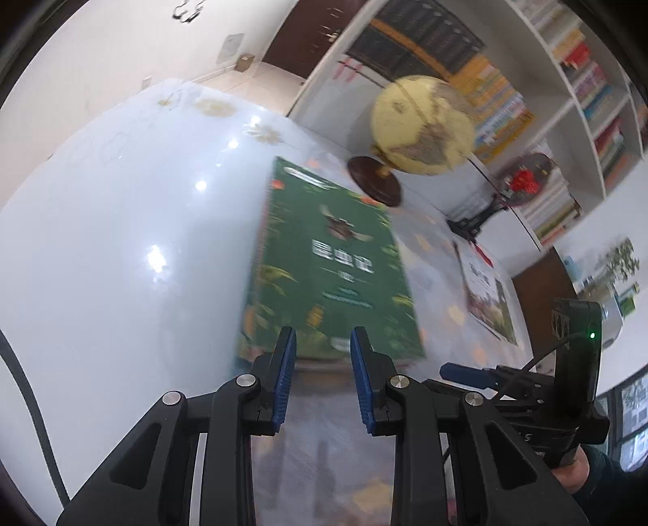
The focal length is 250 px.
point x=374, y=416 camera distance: 6.7 cm
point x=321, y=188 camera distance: 28.1 cm
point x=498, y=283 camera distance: 60.5 cm
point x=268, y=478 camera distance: 13.6 cm
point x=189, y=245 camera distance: 21.4 cm
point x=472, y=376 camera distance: 19.3 cm
